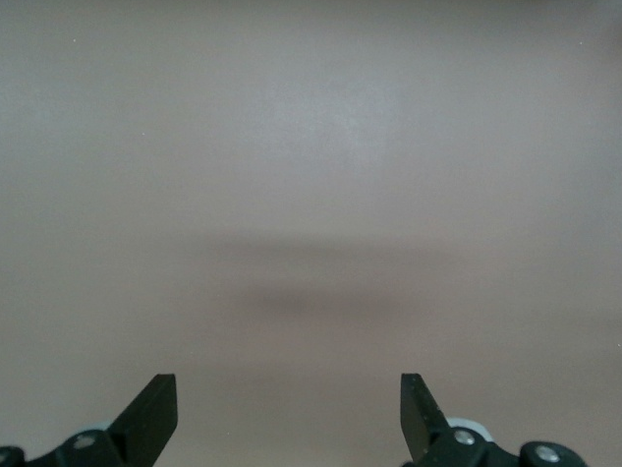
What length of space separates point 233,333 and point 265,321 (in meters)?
0.061

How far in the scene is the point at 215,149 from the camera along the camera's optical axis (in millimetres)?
600

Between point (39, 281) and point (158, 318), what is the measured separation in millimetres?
214

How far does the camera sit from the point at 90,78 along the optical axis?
58.8cm

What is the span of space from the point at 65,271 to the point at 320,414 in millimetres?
503

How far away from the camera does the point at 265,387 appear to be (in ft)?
2.162

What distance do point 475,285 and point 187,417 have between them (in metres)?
0.549

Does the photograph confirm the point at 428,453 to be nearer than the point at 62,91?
Yes

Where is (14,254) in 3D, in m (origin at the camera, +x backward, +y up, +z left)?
(-0.644, -0.035, 0.504)

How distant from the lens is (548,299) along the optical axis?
60.6cm

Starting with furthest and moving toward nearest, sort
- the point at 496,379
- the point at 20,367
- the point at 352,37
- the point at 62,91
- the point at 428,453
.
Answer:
the point at 20,367, the point at 496,379, the point at 62,91, the point at 352,37, the point at 428,453

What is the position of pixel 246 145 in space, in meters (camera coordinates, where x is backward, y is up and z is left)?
(-0.595, 0.136, 0.101)

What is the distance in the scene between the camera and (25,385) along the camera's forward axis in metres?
0.685

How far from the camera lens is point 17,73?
0.592m

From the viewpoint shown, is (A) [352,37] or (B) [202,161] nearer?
(A) [352,37]

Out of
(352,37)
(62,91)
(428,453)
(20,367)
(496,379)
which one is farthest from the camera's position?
(20,367)

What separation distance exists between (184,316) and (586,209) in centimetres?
66.7

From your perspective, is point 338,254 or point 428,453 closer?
point 428,453

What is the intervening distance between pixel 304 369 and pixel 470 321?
0.947ft

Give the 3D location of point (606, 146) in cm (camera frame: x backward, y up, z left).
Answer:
(-56.2, 12.9, -44.2)

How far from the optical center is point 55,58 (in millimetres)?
585

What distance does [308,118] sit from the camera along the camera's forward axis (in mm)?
581

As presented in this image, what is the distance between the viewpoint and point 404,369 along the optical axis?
2.098 feet
